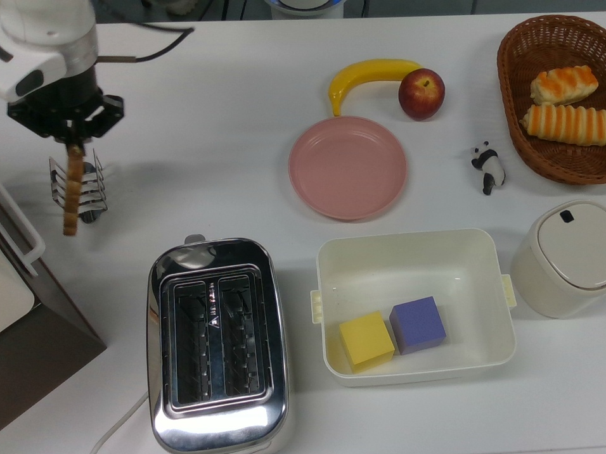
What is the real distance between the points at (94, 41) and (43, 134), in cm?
17.4
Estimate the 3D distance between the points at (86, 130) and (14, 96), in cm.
15.9
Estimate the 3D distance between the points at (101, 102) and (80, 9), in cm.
14.8
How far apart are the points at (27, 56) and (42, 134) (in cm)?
17.4
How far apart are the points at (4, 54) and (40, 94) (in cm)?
7.4
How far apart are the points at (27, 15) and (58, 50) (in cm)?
4.4
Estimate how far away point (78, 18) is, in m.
0.544
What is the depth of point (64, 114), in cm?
67.5
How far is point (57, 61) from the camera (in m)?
0.558
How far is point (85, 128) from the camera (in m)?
0.695
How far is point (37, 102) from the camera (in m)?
0.649
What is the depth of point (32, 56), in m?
0.543
